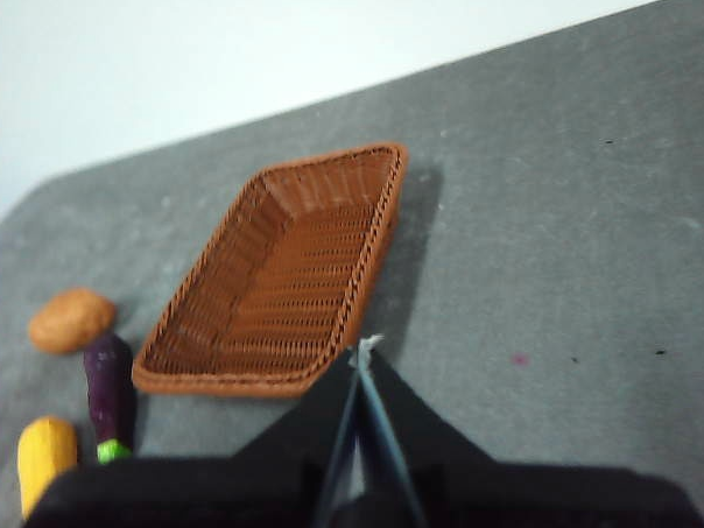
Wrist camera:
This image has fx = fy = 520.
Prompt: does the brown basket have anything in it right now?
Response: No, the basket is empty.

Prompt: how far behind the yellow corn cob at 44,457, depth-wise, is pixel 266,205?
Response: Pixel 266,205 is 139 mm farther back.

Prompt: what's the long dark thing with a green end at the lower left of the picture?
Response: It's a purple eggplant.

Prompt: How long would a straight line from the purple eggplant at 110,389 to pixel 275,331 be?
Response: approx 156 mm

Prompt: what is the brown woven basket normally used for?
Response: holding or serving food and small items

Prompt: I want to know how far pixel 560,302 is from the camera.
Response: Maybe 394 mm.

